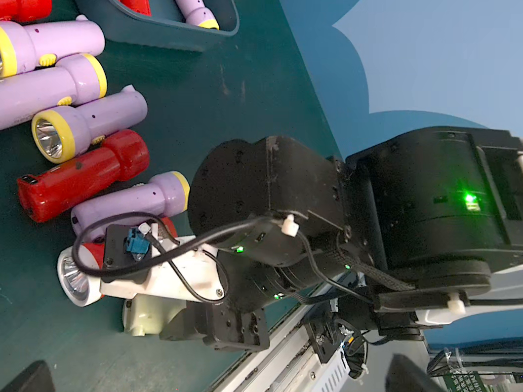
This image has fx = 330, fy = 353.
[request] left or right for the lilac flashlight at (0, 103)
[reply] left
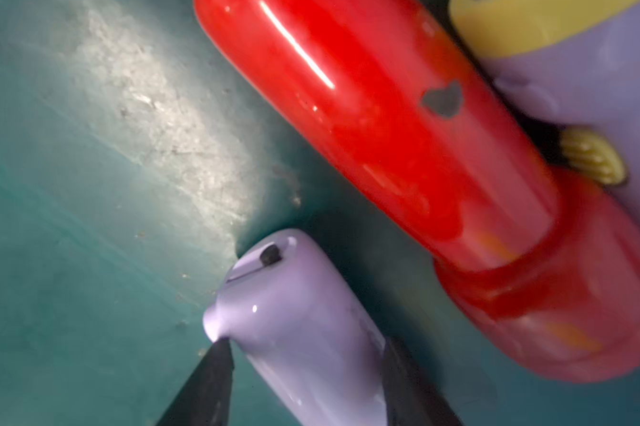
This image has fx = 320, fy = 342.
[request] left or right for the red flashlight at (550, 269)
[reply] right
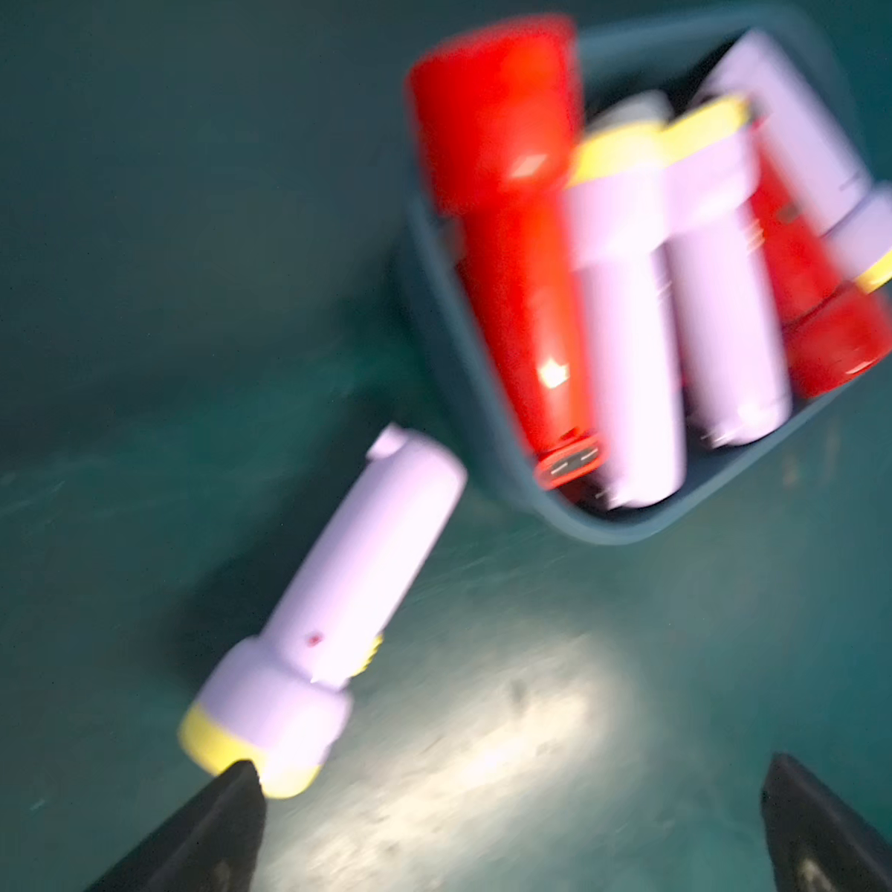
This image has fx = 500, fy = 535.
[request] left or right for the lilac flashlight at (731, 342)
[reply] right
